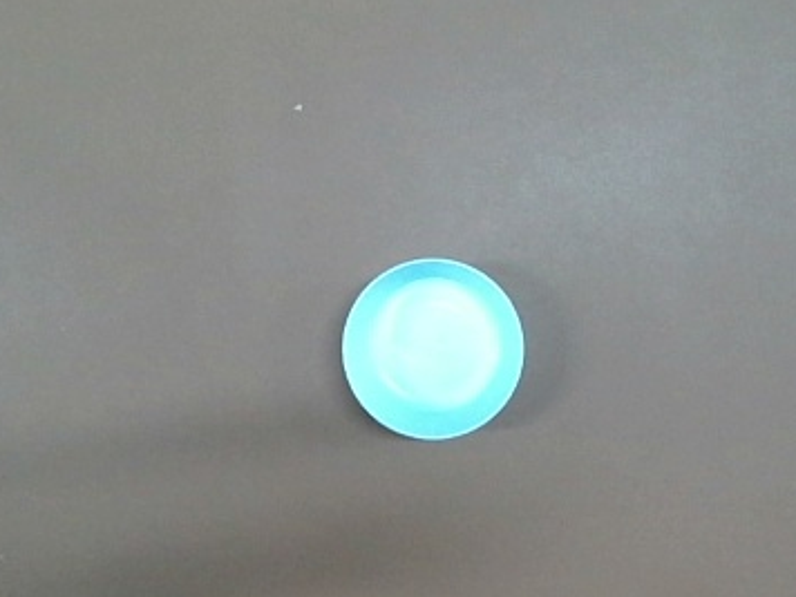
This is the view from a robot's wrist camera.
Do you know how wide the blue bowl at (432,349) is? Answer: 12.6 centimeters.
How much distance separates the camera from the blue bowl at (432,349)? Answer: 61.8 centimeters.
